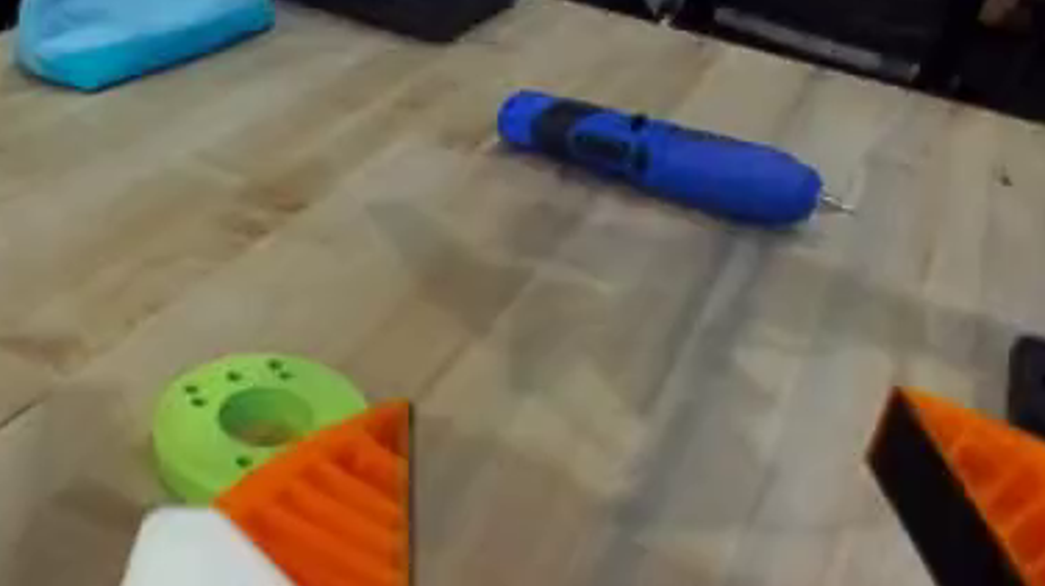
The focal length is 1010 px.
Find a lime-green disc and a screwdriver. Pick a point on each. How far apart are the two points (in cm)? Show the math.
Lime-green disc: at (251, 401), depth ~ 41.8 cm
Screwdriver: at (732, 179), depth ~ 60.3 cm
Offset in the image plane ~ 29.0 cm
Depth offset = 60.3 - 41.8 = 18.5 cm
Straight-line distance = sqrt(offset in the image plane**2 + depth offset**2) = sqrt(29.0**2 + 18.5**2) = 34.4 cm
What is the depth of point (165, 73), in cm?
71.5
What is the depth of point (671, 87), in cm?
80.1
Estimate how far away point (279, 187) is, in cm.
59.8
